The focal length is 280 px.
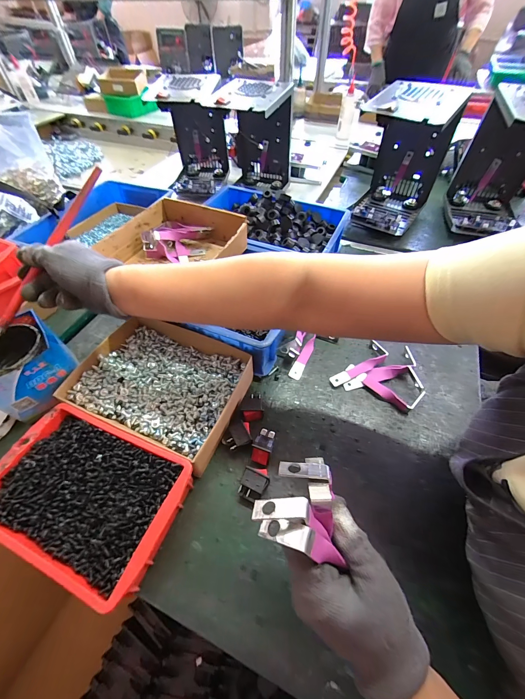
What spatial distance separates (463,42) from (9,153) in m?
1.959

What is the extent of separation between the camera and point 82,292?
302 millimetres

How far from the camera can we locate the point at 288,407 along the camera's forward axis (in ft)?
1.347

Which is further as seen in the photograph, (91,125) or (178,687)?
(91,125)

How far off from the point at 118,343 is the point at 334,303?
33.3 cm

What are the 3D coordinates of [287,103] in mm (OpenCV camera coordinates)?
(60, -601, 694)

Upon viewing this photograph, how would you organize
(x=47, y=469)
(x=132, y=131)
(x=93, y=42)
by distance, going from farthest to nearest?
(x=93, y=42)
(x=132, y=131)
(x=47, y=469)

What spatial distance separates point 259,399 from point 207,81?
81.7 centimetres

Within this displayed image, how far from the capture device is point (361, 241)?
0.671 metres

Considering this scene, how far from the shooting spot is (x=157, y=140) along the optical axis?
48.97 inches

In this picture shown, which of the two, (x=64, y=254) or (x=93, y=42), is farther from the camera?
(x=93, y=42)

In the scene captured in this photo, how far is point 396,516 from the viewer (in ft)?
1.054

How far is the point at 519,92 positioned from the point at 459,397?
635mm

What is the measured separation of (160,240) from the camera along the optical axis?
18.73 inches

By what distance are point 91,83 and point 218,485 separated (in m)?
2.026

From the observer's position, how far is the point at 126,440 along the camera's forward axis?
1.055 ft

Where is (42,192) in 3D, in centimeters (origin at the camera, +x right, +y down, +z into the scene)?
(-53.4, -38.1, 69.3)

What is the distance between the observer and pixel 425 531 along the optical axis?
31.1 cm

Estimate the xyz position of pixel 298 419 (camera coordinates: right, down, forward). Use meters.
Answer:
(0.050, 0.098, 0.397)

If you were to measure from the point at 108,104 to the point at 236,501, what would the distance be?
1.794 meters

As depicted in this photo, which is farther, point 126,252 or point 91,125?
point 91,125

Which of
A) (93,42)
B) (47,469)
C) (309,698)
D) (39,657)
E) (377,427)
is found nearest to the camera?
(309,698)

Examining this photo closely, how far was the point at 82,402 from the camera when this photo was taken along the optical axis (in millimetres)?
377
